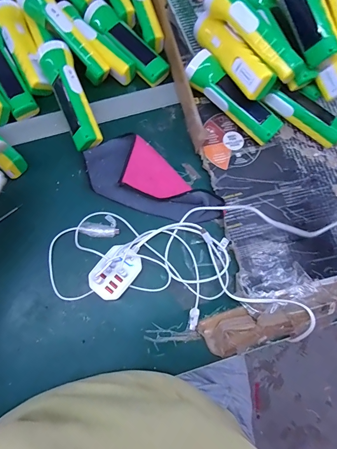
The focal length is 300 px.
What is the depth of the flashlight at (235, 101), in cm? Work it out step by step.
Opposite edges: (190, 59), (272, 137)
True size ≈ 17.4 cm
Size in pixels = √((272 - 190)² + (137 - 59)²) = 113 px
Distance = focal length · true size / size in pixels = 300 · 17.4 / 113 = 46.2 cm
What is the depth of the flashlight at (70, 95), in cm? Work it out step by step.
Opposite edges: (48, 40), (88, 148)
True size ≈ 17.8 cm
Size in pixels = √((88 - 48)² + (148 - 40)²) = 115 px
Distance = focal length · true size / size in pixels = 300 · 17.8 / 115 = 46.4 cm
